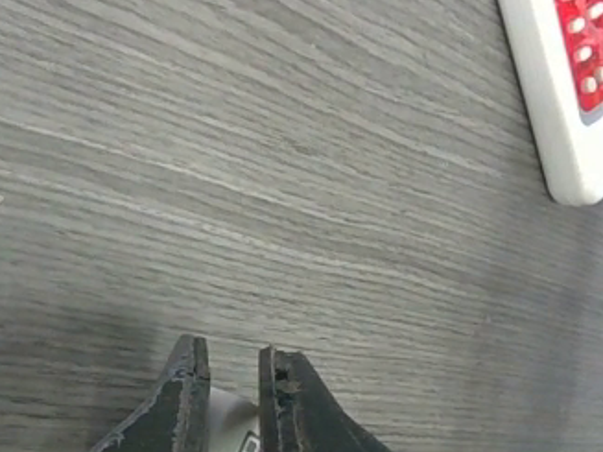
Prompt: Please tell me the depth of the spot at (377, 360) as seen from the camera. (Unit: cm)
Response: The spot at (377, 360) sits about 21.0 cm away.

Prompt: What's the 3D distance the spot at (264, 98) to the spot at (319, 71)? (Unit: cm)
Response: About 1.9 cm.

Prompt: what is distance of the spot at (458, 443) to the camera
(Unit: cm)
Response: 23.5 cm, roughly.

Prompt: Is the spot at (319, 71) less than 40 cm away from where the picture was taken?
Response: Yes

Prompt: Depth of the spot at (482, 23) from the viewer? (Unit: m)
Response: It's roughly 0.243 m from the lens.

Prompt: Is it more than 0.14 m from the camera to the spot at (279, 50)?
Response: Yes

